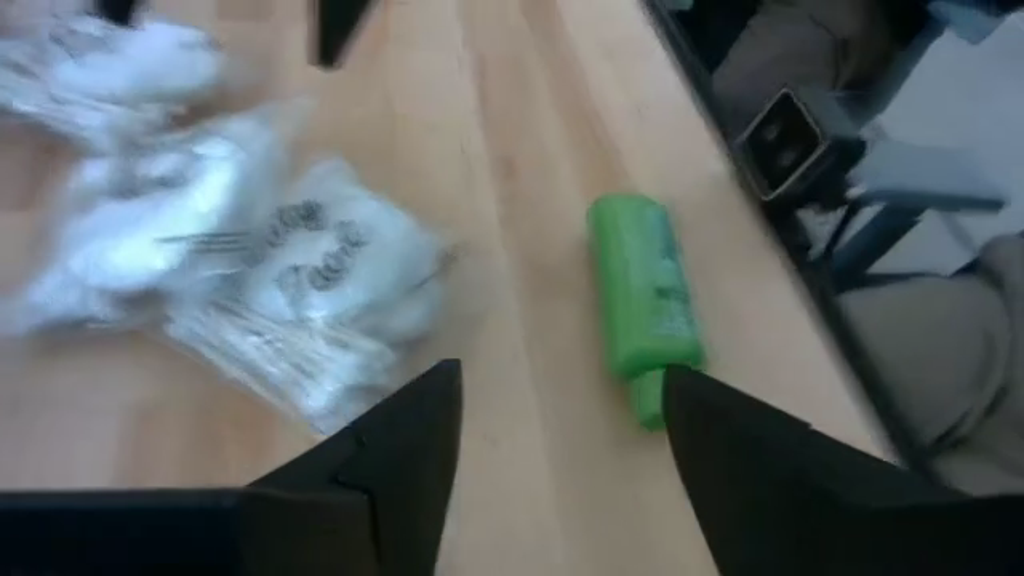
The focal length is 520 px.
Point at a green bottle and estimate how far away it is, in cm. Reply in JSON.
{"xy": [652, 335], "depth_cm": 18.5}
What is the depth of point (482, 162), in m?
0.25
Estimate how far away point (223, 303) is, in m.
0.16
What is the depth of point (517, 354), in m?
0.20
